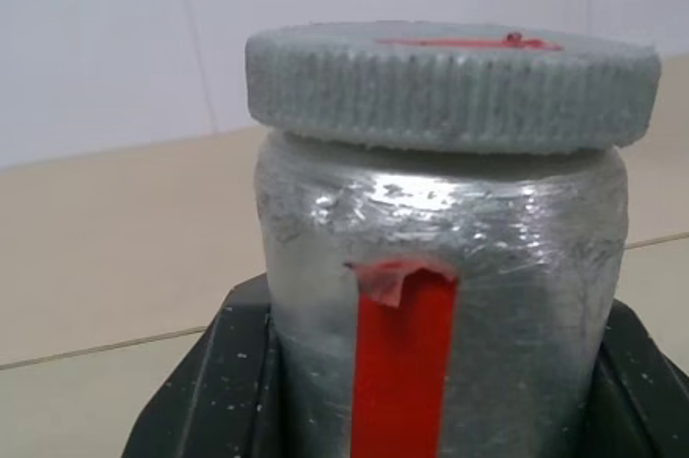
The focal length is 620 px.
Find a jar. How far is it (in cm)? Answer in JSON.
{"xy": [446, 331], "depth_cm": 5.9}
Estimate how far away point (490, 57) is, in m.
0.05
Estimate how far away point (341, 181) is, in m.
0.06
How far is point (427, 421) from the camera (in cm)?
6.1
